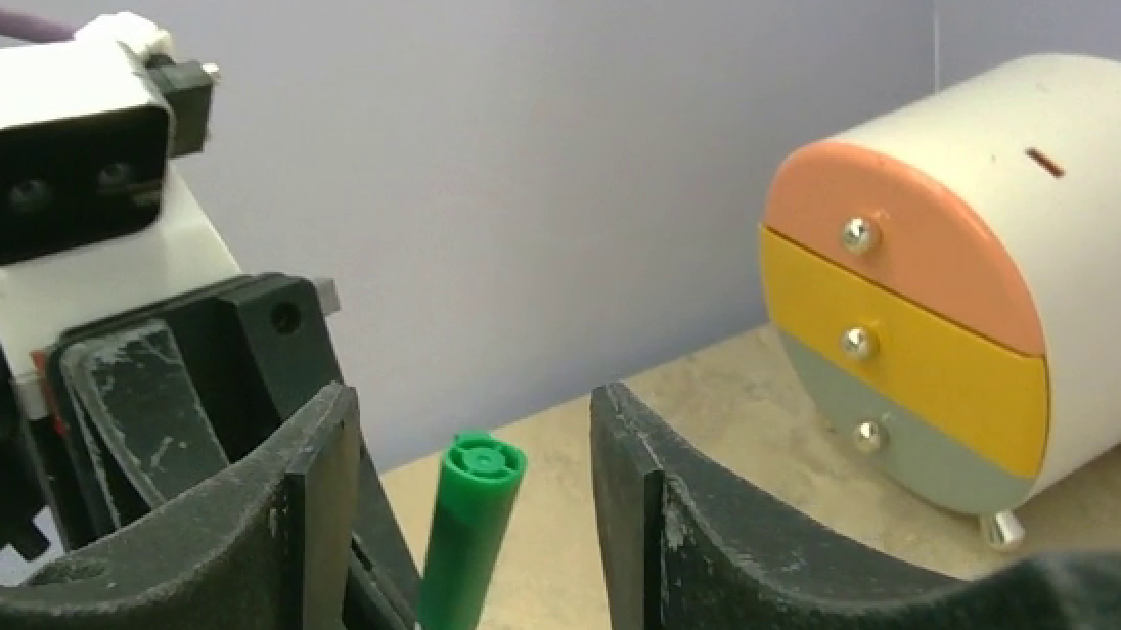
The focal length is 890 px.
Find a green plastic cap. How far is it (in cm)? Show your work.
Position in the image: (481, 463)
Endpoints: (429, 527), (498, 548)
Span in the image = √((498 - 429)² + (548 - 527)²) = 72 px
Actual span ≈ 1.1 cm
Distance from the camera = focal length × actual span / span in the image = 890 × 1.1 / 72 = 13.6 cm
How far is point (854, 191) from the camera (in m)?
0.51
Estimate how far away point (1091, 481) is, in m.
0.56
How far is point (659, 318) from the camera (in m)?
0.83
